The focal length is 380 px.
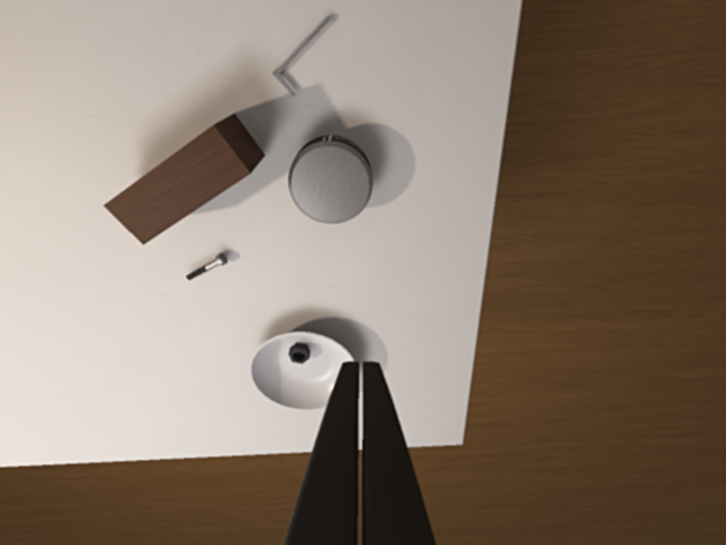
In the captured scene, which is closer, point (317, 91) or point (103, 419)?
point (317, 91)

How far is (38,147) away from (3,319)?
0.26 meters

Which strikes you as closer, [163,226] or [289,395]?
[163,226]

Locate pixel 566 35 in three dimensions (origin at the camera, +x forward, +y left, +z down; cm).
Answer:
(100.1, -53.5, -62.2)

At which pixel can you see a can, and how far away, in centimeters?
(330, 179), 37.5 centimeters

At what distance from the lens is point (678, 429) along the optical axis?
1.85 meters

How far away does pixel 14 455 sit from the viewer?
0.64 m

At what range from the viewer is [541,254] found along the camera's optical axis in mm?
1337

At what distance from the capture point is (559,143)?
114.3 centimetres

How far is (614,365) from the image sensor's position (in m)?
1.62

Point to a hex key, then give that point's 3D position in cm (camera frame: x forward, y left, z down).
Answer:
(297, 53), at (34.5, 5.9, -19.8)

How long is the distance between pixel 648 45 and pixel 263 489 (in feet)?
7.94

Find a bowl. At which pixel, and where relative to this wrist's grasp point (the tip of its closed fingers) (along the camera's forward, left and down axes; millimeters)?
[297, 377], offset (416, 94, 117)

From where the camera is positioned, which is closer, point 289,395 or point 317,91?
point 317,91

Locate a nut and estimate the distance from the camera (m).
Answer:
(300, 349), 0.510 m

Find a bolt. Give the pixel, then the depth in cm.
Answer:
[209,266], 44.9 cm

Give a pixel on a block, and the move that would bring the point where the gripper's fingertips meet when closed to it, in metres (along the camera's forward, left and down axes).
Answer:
(187, 179), offset (0.202, 0.156, -0.119)

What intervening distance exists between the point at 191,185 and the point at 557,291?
1.40m

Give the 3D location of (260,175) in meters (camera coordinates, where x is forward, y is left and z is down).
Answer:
(0.407, 0.110, -0.104)

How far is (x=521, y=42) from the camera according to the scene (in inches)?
39.66

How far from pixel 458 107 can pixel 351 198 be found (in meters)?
0.14

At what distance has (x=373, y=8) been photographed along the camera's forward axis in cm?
33.4

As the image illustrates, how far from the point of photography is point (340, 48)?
0.35m
